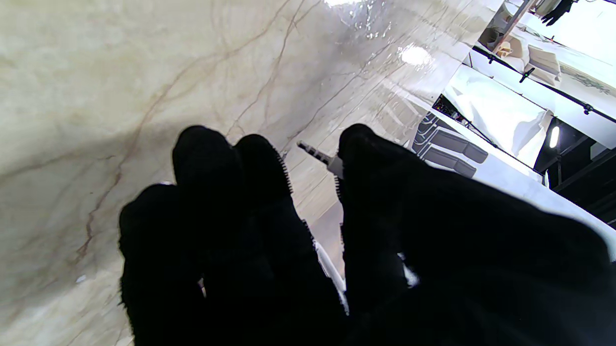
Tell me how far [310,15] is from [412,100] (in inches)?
19.05

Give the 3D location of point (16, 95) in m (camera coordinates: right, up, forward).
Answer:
(-0.089, 0.024, 0.081)

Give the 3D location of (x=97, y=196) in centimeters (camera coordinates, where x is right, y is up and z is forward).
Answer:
(-10.0, -1.1, 12.7)

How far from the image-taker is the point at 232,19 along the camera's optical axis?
12.2cm

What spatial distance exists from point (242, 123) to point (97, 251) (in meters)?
0.11

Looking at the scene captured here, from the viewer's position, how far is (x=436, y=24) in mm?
367

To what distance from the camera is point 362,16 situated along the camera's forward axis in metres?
0.21

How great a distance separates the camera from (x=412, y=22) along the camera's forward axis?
0.965 feet

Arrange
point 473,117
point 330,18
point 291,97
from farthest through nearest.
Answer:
point 473,117 → point 291,97 → point 330,18

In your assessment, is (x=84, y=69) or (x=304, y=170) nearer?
(x=84, y=69)

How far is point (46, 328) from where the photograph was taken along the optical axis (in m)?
0.15

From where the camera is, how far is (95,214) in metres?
0.13

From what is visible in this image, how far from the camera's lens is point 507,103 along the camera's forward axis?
152.37 inches

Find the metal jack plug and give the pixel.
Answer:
(320, 157)

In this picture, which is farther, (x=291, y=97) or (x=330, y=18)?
(x=291, y=97)

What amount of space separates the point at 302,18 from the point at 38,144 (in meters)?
0.14

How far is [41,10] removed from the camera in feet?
0.24

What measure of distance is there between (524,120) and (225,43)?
4.89 meters
